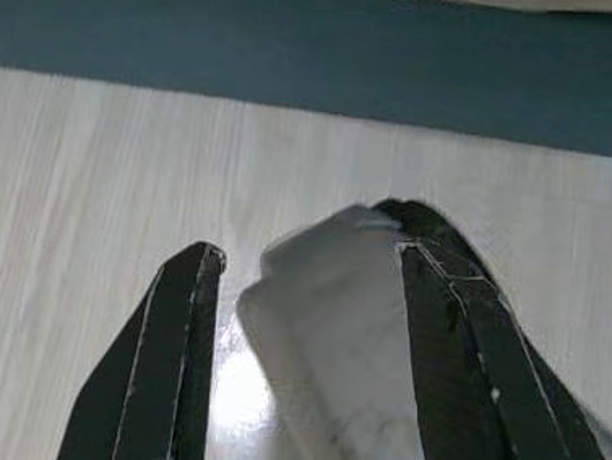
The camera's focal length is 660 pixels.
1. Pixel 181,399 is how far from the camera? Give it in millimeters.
73 mm.
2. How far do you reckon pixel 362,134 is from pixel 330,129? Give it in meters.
0.027 m.
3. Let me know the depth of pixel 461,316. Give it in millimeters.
85 mm.
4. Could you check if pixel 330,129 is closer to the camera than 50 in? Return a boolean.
True
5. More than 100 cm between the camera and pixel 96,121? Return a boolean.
False
